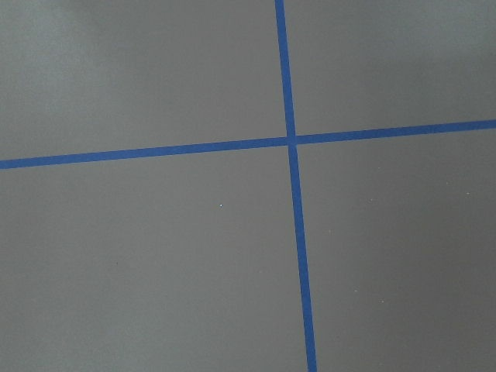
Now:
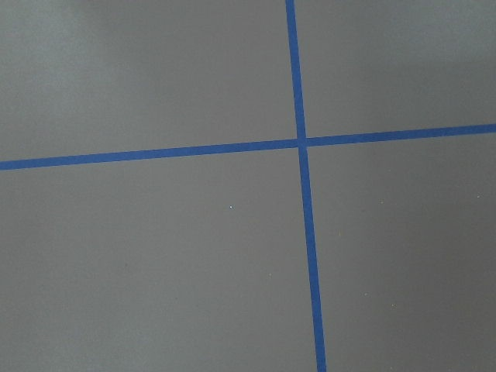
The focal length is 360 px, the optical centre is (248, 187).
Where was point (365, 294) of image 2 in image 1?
[355, 291]
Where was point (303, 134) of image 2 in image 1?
[293, 132]
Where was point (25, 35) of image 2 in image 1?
[16, 35]
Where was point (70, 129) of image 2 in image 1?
[61, 128]
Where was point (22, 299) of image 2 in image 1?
[15, 297]
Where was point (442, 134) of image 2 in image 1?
[432, 131]
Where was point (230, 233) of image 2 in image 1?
[220, 231]
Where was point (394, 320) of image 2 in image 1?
[384, 317]
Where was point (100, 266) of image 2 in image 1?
[91, 265]
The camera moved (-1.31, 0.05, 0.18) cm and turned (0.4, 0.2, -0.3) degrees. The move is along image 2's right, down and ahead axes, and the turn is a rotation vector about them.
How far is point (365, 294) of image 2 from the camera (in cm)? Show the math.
In image 1: (355, 291)
Lens distortion: small
With the camera's turn undone = (355, 291) rotated by (-0.4, -0.2, 0.3) degrees = (353, 294)
Shift in x = 353 - 365 = -12 px
Pixels from centre = 353 - 248 = 105 px
Depth = (focal length × move right - pixels from centre × move ahead) / shift = (360 × (-1.31) - 105 × 0.18) / (-12) = (-471.6 - 18.9) / (-12) = -490.5 / (-12) = 40.9 cm
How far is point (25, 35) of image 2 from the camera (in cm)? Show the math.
In image 1: (16, 35)
Lens distortion: small
With the camera's turn undone = (16, 35) rotated by (-0.4, -0.2, 0.3) degrees = (16, 36)
Shift in x = 16 - 25 = -9 px, too small to triangulate
Estimated depth ≈ 42.3 cm
